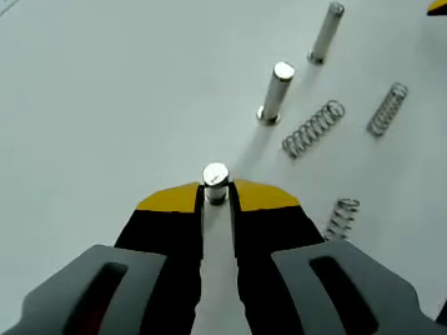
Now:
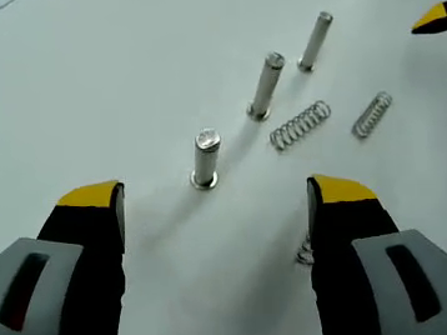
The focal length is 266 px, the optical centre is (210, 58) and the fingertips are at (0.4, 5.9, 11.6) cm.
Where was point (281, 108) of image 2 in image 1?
[292, 109]
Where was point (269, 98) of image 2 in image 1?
[279, 102]
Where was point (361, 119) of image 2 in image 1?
[376, 115]
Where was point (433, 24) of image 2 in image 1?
out of view
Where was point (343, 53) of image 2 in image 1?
[354, 40]
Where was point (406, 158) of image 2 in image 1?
[421, 153]
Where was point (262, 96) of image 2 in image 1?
[273, 102]
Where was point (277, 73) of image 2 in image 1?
[287, 83]
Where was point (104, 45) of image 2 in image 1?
[102, 52]
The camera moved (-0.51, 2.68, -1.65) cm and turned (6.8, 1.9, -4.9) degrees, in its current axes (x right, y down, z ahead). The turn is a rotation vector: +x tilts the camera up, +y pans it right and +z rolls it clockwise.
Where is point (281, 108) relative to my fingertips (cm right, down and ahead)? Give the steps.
Same point in image 1: (292, 109)
Lens distortion: small
With the camera's turn undone = (292, 109) rotated by (-6.8, -1.9, 4.9) degrees = (279, 149)
Disparity in y = 149 - 108 = 41 px
Pixels from centre = 149 - 58 = 91 px
Depth = (focal length * move down - pixels from centre * move ahead) / disparity = (266 * 2.68 - 91 * (-1.65)) / 41 = (712.88 - (-150.15)) / 41 = 863.03 / 41 = 21.0 cm
Right of the camera ~ 5.8 cm
Down from the camera ~ 4.0 cm
From the fingertips = (right, down, depth) - fingertips = (5.8, 4.0, 21.0) - (0.4, 5.9, 11.6) = (5.4, -1.9, 9.4) cm
Would closing now pinch that exact spot? no
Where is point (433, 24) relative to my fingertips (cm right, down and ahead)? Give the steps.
Same point in image 1: out of view, so can't triangulate
Estimated depth ~ 16.6 cm
Right of the camera ~ 19.1 cm
Down from the camera ~ -2.9 cm
From the fingertips = (right, down, depth) - fingertips = (19.1, -2.9, 16.6) - (0.4, 5.9, 11.6) = (18.7, -8.8, 5.0) cm
Would closing now pinch that exact spot? no
